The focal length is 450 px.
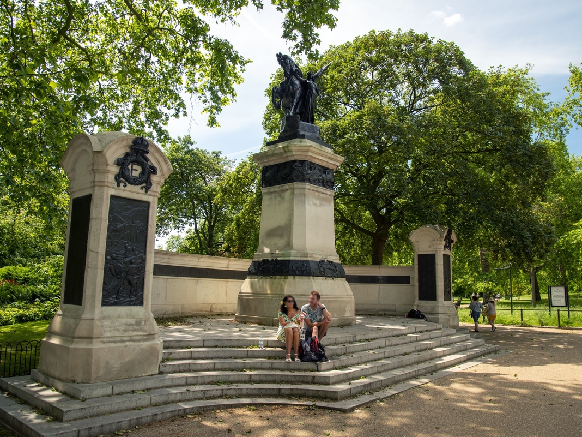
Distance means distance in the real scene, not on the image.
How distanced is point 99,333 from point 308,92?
8.87m

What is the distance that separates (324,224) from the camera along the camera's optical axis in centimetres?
1209

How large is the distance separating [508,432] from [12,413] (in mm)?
6022

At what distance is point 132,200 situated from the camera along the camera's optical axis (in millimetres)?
7064

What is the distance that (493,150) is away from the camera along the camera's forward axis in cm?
1775

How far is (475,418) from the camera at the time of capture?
6075mm

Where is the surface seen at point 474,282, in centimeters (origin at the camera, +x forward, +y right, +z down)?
(3807, 1571, 549)

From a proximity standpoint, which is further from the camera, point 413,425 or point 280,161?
point 280,161

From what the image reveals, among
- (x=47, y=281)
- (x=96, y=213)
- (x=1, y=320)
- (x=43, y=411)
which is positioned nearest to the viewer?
(x=43, y=411)

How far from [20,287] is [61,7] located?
38.6 feet

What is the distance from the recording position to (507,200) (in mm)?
17566

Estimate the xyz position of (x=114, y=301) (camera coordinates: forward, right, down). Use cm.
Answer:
(666, -259, 122)

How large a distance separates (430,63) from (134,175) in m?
15.4

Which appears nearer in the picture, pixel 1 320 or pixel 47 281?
pixel 1 320

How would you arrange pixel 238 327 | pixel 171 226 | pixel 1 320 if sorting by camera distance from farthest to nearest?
pixel 171 226 > pixel 1 320 > pixel 238 327

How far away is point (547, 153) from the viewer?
17.6 meters

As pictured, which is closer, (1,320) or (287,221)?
(287,221)

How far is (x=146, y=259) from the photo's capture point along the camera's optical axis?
7.11m

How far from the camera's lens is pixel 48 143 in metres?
12.3

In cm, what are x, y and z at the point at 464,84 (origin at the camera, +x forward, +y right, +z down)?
(1785, 695, -537)

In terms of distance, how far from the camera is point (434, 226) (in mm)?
15535

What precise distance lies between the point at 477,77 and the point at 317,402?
1627 cm

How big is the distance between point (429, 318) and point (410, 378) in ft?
22.5
